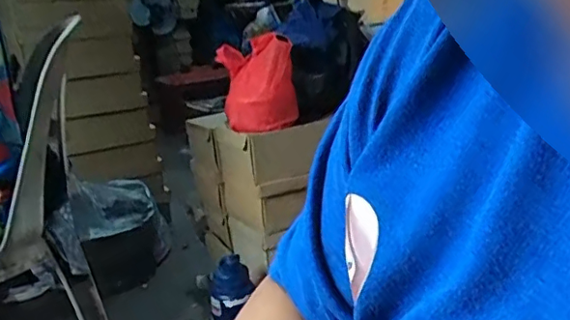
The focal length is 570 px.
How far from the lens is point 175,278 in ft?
5.53

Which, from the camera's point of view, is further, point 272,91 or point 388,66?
point 272,91

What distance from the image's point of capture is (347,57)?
123.9 cm

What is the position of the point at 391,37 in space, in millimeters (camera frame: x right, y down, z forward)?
(46, -53, 245)

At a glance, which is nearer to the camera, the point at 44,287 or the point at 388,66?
the point at 388,66

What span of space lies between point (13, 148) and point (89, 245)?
2.228ft

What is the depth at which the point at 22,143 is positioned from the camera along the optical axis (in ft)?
2.95

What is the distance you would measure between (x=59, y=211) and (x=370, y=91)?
92.5cm

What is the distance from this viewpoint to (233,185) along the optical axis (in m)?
1.24

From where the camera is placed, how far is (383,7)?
1.05 m

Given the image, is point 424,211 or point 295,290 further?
point 295,290

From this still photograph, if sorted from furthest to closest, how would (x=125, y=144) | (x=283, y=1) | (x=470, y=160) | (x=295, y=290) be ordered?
(x=283, y=1), (x=125, y=144), (x=295, y=290), (x=470, y=160)

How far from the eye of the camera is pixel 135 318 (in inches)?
60.54

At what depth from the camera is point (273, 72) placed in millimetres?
1098

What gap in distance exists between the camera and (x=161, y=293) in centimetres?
164.8

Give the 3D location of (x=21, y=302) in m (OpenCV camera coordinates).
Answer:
(-0.711, 0.383, 1.524)

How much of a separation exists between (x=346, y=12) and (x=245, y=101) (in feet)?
1.14

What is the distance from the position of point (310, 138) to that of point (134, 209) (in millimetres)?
741

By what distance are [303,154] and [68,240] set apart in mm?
487

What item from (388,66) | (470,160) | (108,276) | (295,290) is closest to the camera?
(470,160)

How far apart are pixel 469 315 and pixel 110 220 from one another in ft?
5.06

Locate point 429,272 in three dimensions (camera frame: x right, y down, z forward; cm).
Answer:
(4.9, 3.8, 19.2)

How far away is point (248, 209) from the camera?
49.13 inches
